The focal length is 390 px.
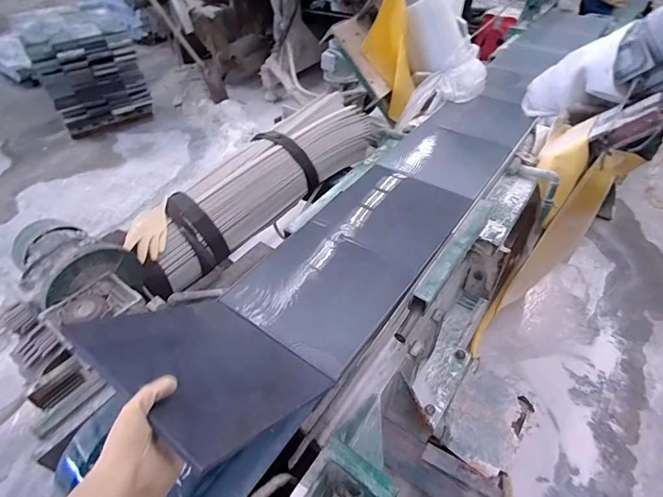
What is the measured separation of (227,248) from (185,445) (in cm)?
72.5

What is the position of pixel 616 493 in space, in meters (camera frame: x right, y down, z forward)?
(0.861, 0.739, 1.163)

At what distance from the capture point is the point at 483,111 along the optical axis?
135.0cm

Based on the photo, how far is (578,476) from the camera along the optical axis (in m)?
1.191

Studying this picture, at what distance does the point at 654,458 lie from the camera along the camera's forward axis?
121.8 centimetres

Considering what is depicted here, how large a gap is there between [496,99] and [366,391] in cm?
116.6

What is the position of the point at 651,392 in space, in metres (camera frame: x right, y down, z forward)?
(1.130, 0.508, 1.359)

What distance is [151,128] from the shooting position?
2.343m

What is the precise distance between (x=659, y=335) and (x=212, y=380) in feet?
5.665

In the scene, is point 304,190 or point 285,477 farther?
point 304,190

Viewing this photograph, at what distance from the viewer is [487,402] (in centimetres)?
100.5

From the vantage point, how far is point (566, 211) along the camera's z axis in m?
1.171

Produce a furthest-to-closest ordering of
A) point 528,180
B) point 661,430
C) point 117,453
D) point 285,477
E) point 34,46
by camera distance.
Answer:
point 34,46 > point 661,430 > point 528,180 > point 285,477 > point 117,453

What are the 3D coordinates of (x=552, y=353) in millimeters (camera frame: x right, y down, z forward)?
(847, 403, 1479)

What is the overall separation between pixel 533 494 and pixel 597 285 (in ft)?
3.068

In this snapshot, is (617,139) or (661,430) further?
(661,430)

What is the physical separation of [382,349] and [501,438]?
39.4 centimetres

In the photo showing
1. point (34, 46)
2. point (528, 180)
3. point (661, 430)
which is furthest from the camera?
point (34, 46)

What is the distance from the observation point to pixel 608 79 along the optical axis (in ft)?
3.453

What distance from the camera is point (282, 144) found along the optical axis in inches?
46.41

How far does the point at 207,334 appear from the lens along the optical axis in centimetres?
64.0

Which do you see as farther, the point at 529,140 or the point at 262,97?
the point at 262,97

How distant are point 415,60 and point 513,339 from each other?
43.62 inches
